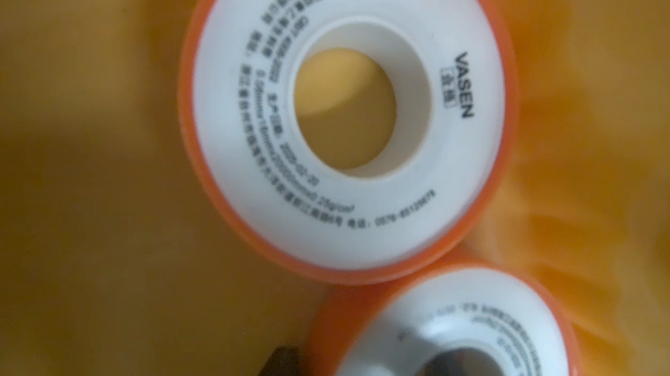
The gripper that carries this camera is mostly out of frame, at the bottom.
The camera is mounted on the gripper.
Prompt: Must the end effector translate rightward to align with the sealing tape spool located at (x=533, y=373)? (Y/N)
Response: Y.

